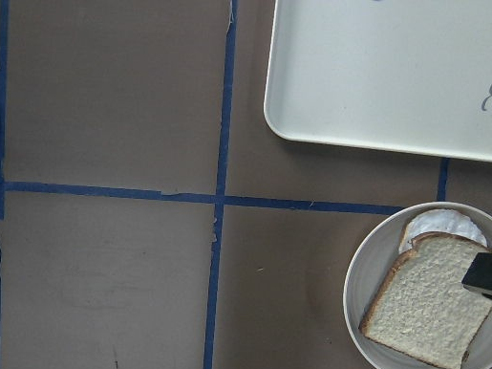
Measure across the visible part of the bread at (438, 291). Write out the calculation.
Real size ≈ 13.9 cm
Endpoints: (406, 354), (466, 238)
Size in the image = √((466 − 406)² + (354 − 238)²) = 131 px
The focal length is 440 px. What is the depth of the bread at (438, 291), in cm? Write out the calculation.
Depth = focal length × real size / size in the image = 440 × 13.9 / 131 = 46.7 cm
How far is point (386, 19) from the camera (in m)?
0.46
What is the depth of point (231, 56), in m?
0.47
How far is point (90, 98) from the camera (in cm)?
47.2
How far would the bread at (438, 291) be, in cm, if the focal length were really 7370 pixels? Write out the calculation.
Depth = focal length × real size / size in the image = 7370 × 13.9 / 131 = 782.0 cm
